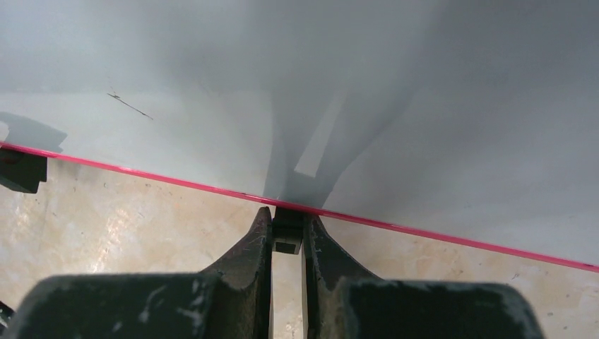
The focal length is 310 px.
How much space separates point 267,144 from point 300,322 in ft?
0.352

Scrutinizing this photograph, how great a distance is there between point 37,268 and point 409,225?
24.3cm

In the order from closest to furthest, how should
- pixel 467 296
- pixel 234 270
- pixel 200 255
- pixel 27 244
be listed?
pixel 467 296, pixel 234 270, pixel 200 255, pixel 27 244

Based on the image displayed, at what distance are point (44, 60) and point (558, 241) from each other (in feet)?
0.824

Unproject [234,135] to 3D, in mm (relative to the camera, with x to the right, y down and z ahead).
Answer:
(-31, -17, 142)

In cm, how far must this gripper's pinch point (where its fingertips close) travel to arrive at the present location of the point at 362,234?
3.9

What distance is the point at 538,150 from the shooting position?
0.410 ft

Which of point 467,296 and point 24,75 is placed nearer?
point 467,296

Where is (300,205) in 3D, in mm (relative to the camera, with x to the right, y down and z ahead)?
(0, 16, 149)

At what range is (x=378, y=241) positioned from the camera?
0.516ft

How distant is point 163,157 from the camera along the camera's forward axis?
5.99 inches

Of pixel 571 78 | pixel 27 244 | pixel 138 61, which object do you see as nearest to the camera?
pixel 571 78

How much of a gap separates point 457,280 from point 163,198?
0.165 meters

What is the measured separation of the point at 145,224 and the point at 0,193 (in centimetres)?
10.6

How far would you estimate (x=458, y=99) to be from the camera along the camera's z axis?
0.402ft

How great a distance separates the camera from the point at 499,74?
11.7cm

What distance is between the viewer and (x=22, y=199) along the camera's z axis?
195 millimetres

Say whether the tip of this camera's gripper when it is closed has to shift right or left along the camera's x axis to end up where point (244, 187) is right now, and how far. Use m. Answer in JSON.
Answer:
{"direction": "left", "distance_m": 0.024}

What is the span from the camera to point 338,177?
0.469 ft

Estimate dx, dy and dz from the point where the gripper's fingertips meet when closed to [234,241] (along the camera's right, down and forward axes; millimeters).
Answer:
(-33, 19, 24)

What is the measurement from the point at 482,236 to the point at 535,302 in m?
0.045

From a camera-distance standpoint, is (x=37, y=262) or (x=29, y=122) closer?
(x=29, y=122)

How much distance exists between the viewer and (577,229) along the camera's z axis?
13.5 cm

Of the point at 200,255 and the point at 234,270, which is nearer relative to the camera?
the point at 234,270

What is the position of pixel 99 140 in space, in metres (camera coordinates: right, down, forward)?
(-0.101, -0.016, 0.153)

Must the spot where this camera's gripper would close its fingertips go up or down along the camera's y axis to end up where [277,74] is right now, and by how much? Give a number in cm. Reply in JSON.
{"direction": "up", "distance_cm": 6.2}

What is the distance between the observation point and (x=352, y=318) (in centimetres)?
3.1
